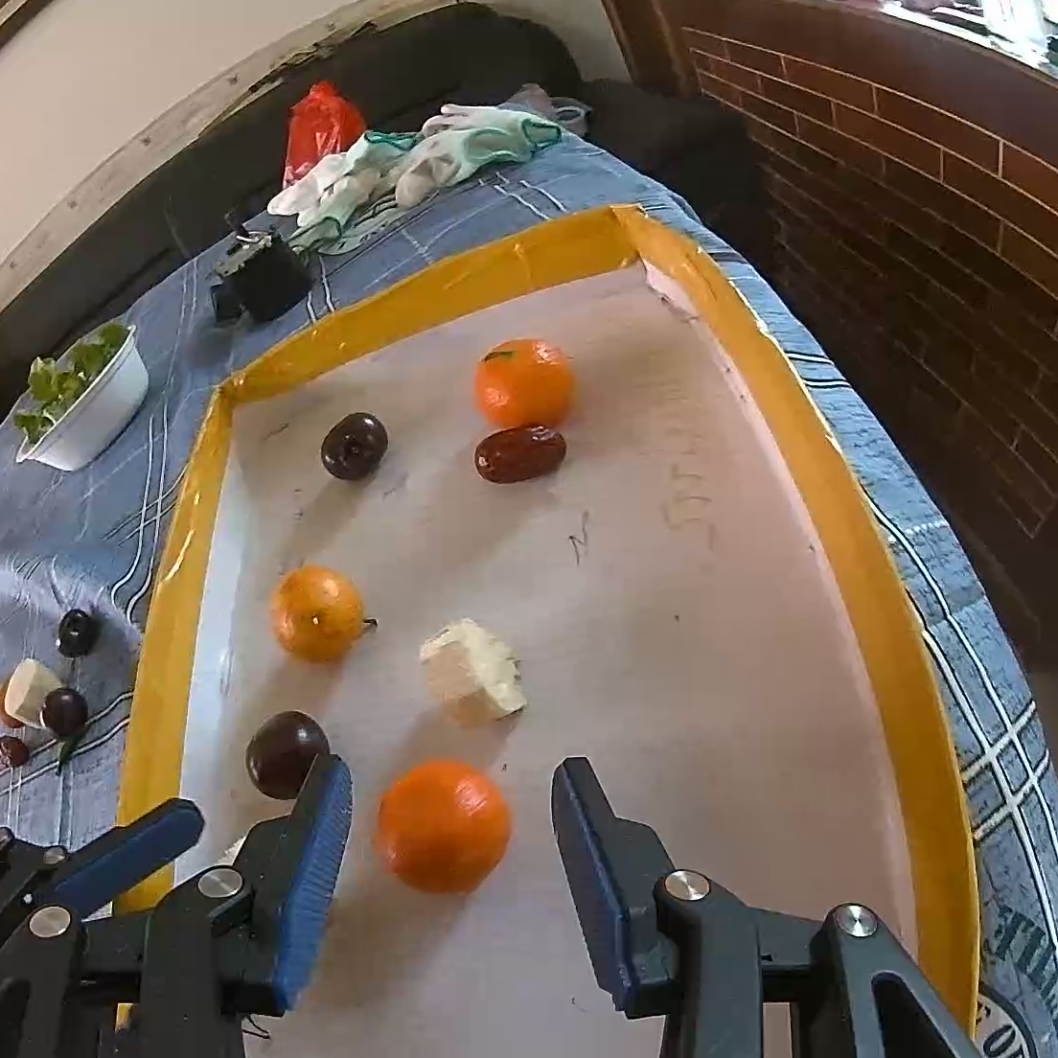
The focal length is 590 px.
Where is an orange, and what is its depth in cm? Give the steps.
Location: (445, 825)
Edges: (392, 784), (491, 871)
Apparent size = sqrt((491 - 392)^2 + (871 - 784)^2) = 132 px
Actual size ≈ 3.3 cm
Depth = focal length * actual size / apparent size = 590 * 3.3 / 132 = 14.8 cm
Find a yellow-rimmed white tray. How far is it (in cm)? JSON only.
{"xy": [170, 581], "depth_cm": 22.3}
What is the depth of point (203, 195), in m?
1.11
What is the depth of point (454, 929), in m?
0.15
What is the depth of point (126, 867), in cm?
14.4
